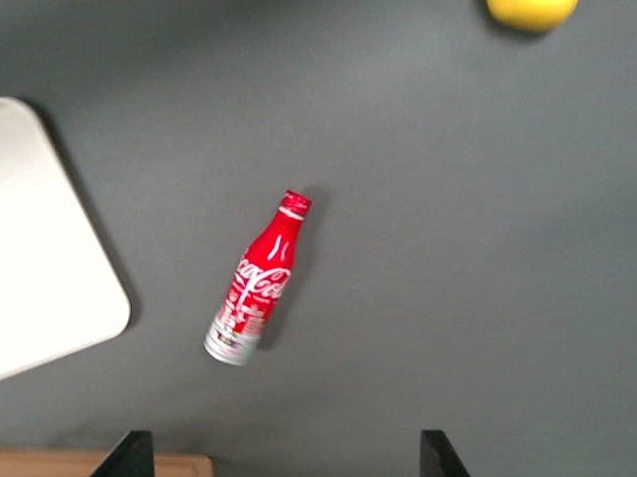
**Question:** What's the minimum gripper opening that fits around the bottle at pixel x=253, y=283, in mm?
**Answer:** 52 mm

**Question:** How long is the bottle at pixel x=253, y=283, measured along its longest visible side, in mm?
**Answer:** 190 mm

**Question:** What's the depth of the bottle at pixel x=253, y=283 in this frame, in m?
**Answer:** 0.442 m

